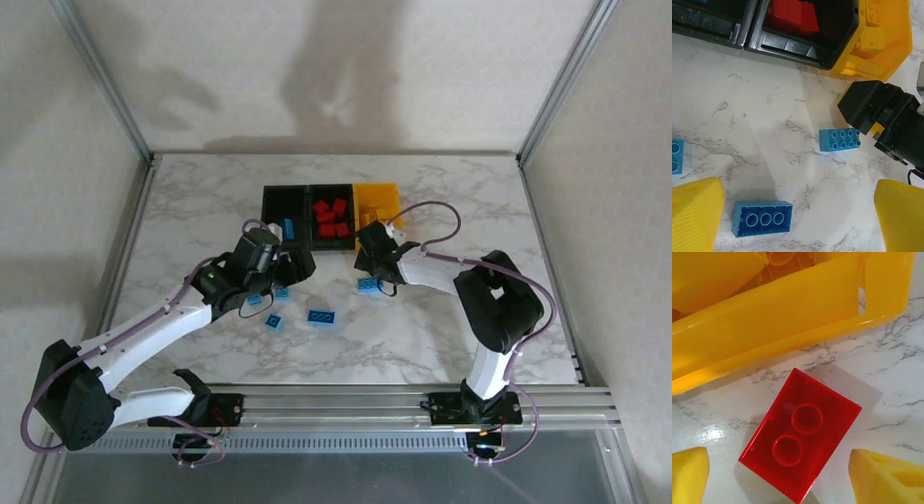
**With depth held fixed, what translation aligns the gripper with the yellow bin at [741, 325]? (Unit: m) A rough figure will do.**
0.01 left, then 0.06 up

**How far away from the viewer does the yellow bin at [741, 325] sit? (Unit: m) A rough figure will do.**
0.08

